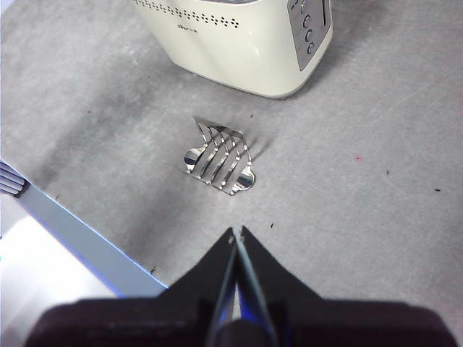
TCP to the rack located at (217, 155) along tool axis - 33.1 centimeters.
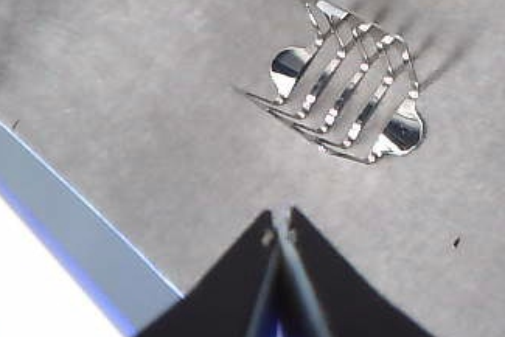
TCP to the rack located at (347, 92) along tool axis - 31.0 centimeters.
